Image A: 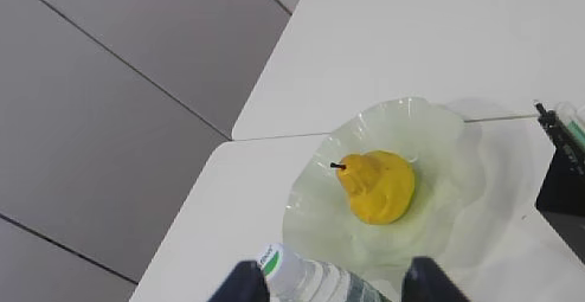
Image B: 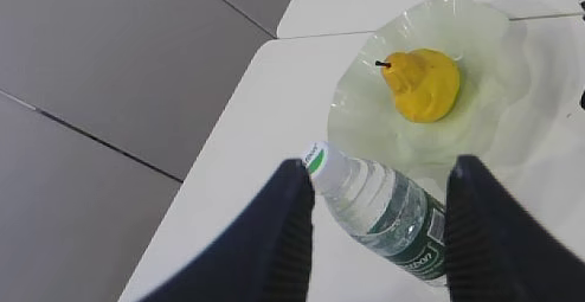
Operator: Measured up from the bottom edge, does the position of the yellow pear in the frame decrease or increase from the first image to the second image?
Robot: increase
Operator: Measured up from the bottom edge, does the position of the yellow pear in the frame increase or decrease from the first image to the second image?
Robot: increase
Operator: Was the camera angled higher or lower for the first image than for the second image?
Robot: higher
